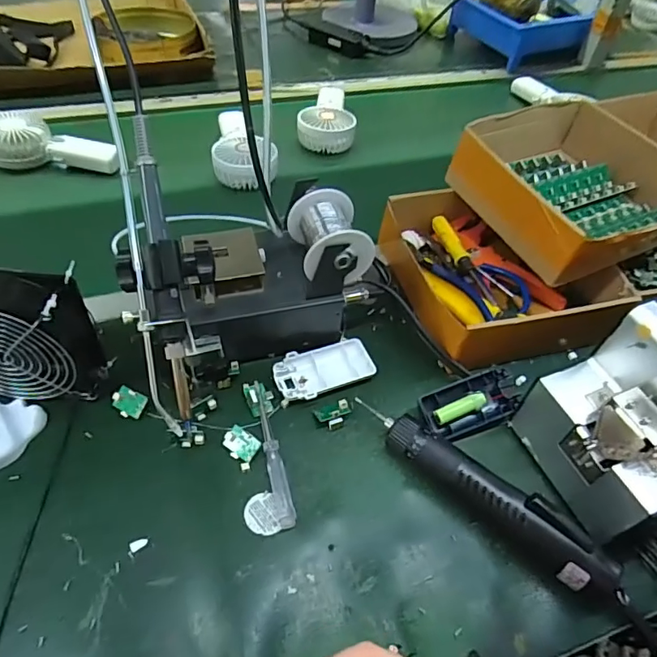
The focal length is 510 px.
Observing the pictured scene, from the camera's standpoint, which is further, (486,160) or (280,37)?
(280,37)

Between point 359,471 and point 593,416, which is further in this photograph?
point 359,471

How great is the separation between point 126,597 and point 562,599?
32.2 cm

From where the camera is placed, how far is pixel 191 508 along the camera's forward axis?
407 mm

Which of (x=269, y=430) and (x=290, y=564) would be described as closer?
(x=290, y=564)

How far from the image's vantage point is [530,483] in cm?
44.5

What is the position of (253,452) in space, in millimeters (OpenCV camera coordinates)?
(-64, 106, 432)

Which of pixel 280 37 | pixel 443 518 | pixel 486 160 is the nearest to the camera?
pixel 443 518

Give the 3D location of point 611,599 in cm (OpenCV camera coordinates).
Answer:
(21.0, 20.1, 37.6)

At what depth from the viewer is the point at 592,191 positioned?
574 mm

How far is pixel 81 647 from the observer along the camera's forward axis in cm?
34.0

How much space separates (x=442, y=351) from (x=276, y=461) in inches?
7.64

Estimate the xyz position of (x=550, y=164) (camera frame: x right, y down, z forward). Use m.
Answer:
(0.271, -0.200, 0.618)

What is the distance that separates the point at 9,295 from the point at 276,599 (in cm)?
30.5

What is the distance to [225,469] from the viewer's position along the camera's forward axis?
426mm

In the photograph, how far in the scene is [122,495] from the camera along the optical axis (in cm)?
41.0

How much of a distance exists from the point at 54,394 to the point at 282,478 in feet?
0.71

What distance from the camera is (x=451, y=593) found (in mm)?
379

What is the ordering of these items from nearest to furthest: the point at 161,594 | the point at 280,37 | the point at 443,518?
the point at 161,594 < the point at 443,518 < the point at 280,37

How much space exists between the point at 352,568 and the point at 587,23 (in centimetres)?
112.0

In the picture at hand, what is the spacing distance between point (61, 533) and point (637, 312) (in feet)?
1.54

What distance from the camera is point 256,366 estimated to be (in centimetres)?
49.4

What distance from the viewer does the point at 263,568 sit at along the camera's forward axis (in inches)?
14.90
